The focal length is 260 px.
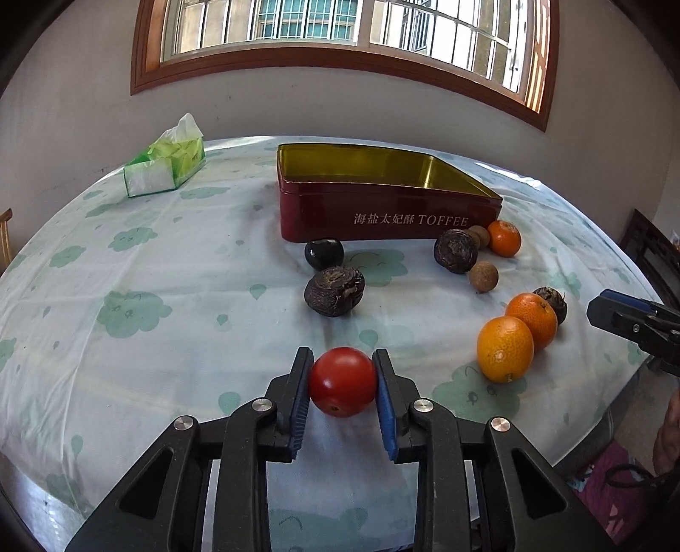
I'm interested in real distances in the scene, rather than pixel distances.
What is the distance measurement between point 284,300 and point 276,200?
0.172m

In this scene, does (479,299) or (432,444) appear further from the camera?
(479,299)

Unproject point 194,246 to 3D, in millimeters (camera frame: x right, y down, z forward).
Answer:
(-128, -36, 202)

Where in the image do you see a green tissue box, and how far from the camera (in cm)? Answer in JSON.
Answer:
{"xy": [168, 168], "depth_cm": 27.6}

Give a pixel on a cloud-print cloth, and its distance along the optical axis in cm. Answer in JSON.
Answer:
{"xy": [128, 272], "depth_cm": 16.4}

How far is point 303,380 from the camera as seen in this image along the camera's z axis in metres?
0.096

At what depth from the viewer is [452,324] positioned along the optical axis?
0.180 metres

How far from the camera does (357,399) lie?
0.313 ft

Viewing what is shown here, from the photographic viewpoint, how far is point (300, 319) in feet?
0.530

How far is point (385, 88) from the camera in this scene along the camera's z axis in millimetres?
616

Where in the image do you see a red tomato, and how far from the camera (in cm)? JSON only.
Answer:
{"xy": [342, 381], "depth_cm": 9.5}

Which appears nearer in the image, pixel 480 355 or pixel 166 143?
pixel 480 355

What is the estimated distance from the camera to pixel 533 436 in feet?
0.365

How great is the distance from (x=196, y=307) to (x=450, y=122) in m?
0.908

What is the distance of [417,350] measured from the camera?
15.7 cm

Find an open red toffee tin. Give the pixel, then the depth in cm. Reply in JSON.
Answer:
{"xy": [383, 212], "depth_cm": 21.6}

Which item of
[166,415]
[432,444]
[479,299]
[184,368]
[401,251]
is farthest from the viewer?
[401,251]

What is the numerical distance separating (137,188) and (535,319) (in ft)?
1.587

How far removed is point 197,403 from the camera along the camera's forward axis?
0.107 m

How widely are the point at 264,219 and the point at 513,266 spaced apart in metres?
0.279

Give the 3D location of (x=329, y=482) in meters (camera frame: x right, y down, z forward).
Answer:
(-0.005, 0.086, 0.092)
